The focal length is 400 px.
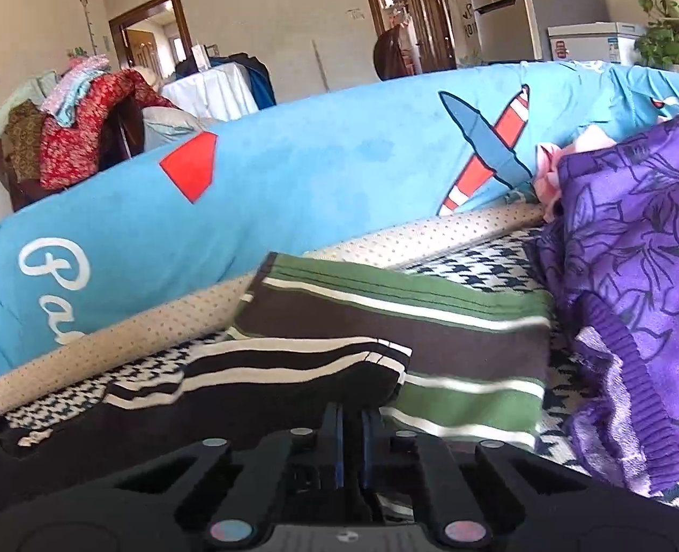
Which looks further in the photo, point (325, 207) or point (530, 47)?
point (530, 47)

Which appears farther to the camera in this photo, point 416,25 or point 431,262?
point 416,25

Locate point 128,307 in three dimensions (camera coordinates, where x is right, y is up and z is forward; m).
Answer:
(-0.200, -0.026, 0.341)

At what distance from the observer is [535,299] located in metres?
0.225

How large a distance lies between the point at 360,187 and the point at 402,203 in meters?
0.044

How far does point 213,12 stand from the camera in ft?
10.082

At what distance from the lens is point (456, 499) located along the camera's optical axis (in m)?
0.060

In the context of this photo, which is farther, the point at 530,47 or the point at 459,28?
the point at 459,28

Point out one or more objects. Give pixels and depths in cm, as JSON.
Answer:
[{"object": "folded green striped garment", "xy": [425, 323], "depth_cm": 22.8}, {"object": "purple floral cloth", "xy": [677, 280], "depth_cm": 15.1}]

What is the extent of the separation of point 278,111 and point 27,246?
0.947ft

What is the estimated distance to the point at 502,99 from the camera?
390 mm

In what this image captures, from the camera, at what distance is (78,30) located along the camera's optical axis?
69.56 inches

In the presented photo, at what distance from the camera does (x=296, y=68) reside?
3.433m

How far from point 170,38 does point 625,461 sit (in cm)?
452.2

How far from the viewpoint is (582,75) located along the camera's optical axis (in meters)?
0.403

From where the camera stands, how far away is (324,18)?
10.617ft

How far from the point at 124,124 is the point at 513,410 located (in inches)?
50.90

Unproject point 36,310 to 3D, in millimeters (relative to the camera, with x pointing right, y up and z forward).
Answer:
(-309, -25, 321)
